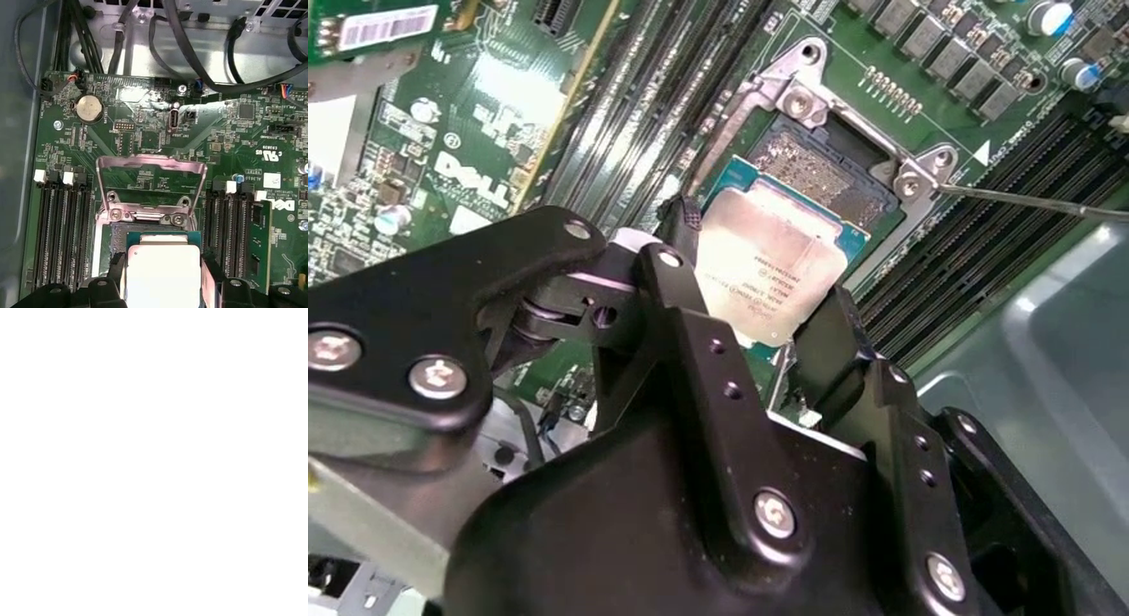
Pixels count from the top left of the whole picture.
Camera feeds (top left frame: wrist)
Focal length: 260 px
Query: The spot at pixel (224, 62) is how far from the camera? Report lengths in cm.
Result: 22.1 centimeters.
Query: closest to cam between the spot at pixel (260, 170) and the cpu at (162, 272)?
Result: The cpu at (162, 272).
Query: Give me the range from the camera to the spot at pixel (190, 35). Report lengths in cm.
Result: 22.4 centimeters.
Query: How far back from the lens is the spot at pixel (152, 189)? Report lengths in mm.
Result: 196 millimeters.
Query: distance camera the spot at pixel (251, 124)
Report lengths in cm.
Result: 20.3 centimeters.
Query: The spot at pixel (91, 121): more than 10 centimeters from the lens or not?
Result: Yes.
